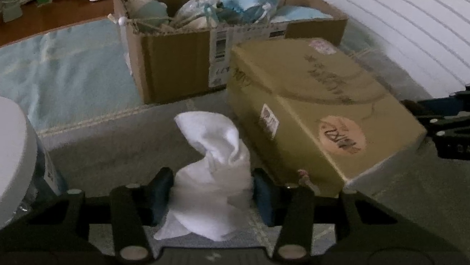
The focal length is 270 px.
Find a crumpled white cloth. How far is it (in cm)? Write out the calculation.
Position in the image: (216, 156)
Edges: (201, 236), (216, 112)
Apparent span = sqrt((216 - 201)**2 + (236 - 112)**2) = 125 px
True span ~ 7.0 cm
Depth = focal length * true span / apparent span = 270 * 7.0 / 125 = 15.1 cm
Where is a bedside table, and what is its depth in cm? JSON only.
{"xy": [19, 22], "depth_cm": 48.2}
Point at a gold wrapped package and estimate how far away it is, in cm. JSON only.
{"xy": [317, 99], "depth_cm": 15.2}
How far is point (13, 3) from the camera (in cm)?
48.6
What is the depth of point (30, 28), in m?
0.461
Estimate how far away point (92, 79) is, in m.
0.251
